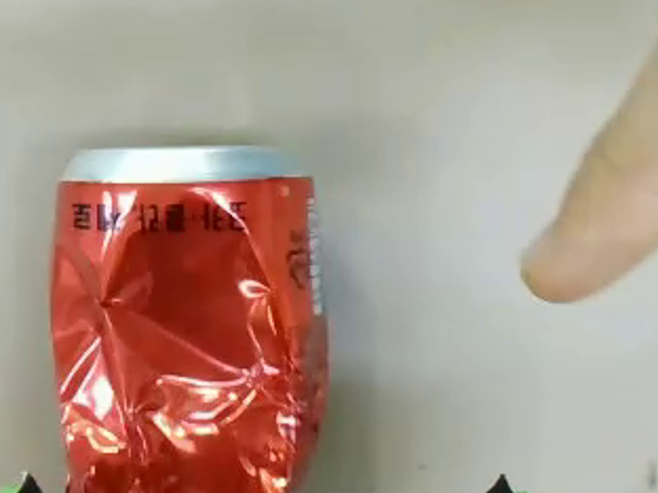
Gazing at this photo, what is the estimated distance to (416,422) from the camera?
0.686 ft

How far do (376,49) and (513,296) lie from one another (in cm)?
7.9

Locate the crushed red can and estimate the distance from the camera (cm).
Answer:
[186,432], 14.4 cm

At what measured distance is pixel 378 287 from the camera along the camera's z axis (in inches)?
8.14

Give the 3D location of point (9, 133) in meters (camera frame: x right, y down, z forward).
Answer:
(-0.080, -0.030, 0.181)

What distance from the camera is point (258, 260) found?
148 millimetres

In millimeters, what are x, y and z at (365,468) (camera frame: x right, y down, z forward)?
(11, 61, 205)

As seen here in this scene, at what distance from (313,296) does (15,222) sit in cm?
7.9

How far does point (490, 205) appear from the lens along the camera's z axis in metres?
0.22

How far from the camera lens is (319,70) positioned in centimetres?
20.3

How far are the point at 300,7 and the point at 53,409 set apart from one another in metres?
0.12

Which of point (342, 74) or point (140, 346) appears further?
point (342, 74)

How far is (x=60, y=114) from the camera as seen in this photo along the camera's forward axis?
184 millimetres

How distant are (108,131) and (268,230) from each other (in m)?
0.06

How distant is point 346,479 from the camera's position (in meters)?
0.20

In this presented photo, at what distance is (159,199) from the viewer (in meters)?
0.14
